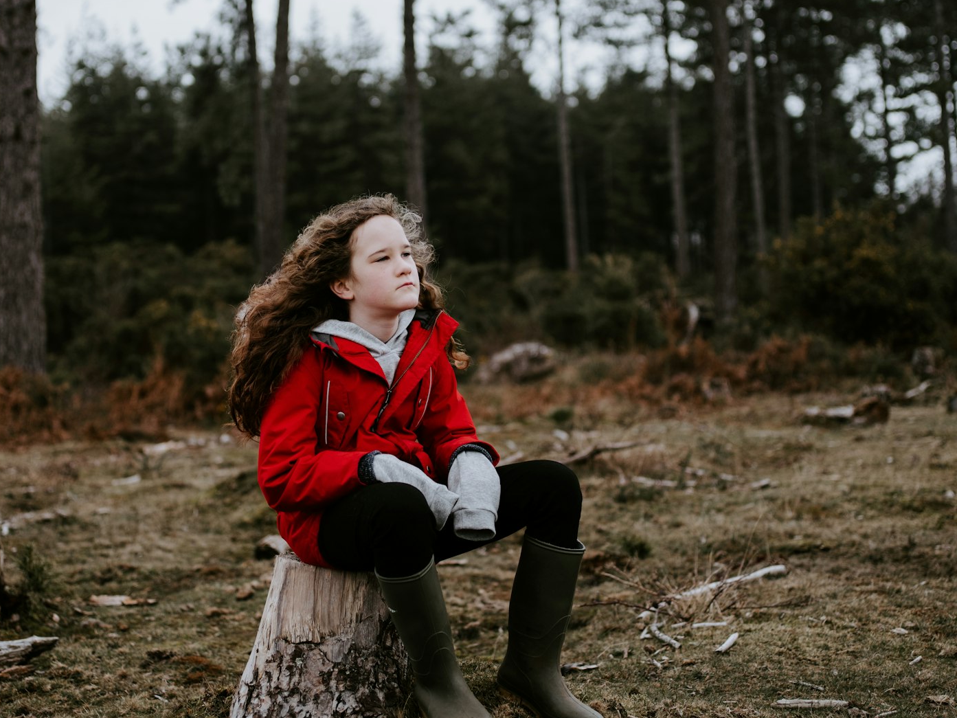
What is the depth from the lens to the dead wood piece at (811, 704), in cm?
295.7
